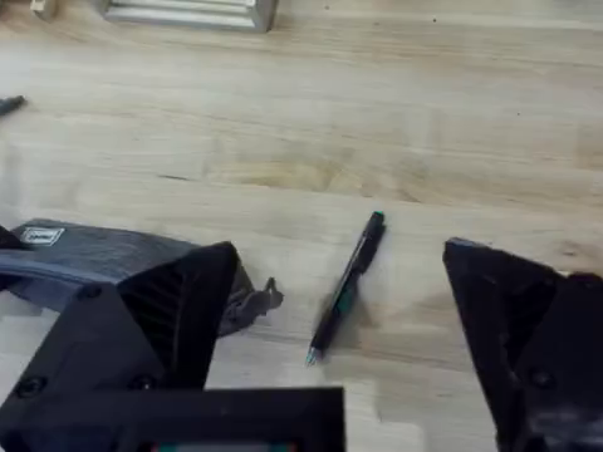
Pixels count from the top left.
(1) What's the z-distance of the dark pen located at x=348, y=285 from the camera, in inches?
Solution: ~15.4 in.
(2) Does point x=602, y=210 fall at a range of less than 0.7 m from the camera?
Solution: Yes.
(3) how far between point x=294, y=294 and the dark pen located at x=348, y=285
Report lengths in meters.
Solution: ~0.049 m.
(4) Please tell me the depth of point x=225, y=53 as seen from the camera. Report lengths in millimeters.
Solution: ~469 mm.
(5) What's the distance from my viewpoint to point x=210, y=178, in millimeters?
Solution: ~443 mm.
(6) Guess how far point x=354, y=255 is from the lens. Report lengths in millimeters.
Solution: ~393 mm.
